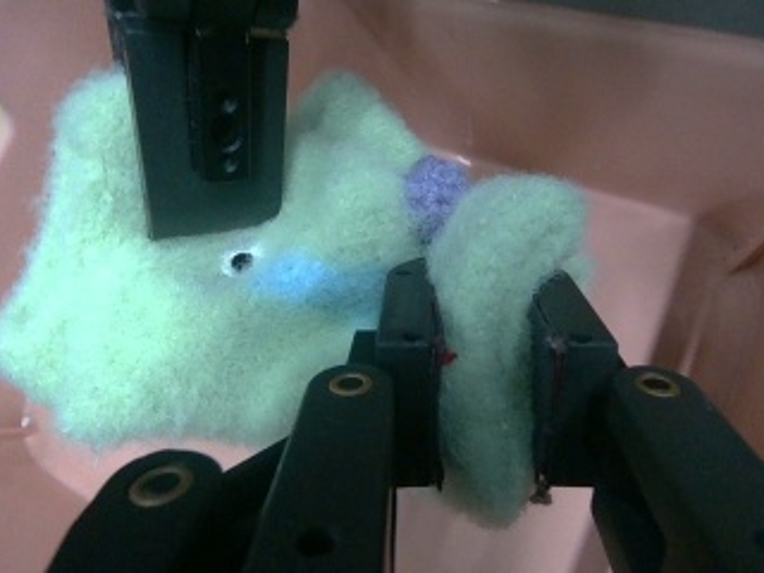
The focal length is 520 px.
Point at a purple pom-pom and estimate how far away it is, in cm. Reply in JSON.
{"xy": [438, 182], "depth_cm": 9.6}
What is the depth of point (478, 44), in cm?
13.1
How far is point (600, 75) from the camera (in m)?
0.12
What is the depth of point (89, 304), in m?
0.08
